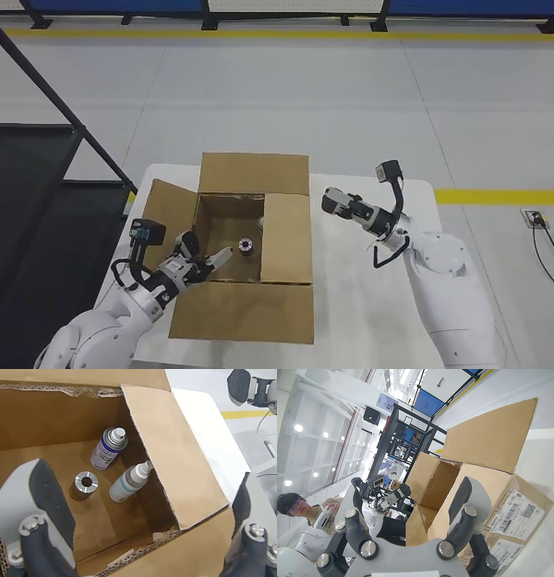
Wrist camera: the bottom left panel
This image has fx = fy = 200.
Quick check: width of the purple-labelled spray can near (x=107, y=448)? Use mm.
The purple-labelled spray can near (x=107, y=448): about 41 mm.
